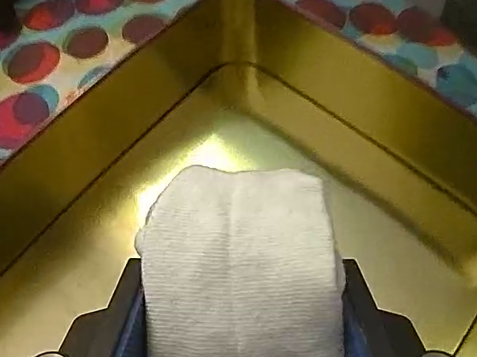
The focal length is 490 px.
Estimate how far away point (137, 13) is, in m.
0.250
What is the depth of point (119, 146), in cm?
19.4
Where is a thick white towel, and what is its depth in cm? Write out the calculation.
Position in the image: (239, 259)
Endpoints: (144, 291), (342, 281)
Span in pixels = sqrt((342 - 144)^2 + (291 - 281)^2) = 198 px
Actual span: about 4.3 cm
Distance = focal length * actual span / span in pixels = 490 * 4.3 / 198 = 10.6 cm
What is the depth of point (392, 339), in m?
0.088
